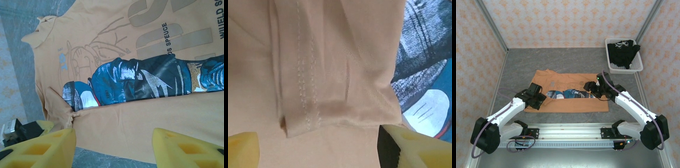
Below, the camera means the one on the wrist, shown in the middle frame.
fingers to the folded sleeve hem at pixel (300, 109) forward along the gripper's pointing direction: 41 millimeters
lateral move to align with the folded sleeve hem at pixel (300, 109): Left: 11 millimeters
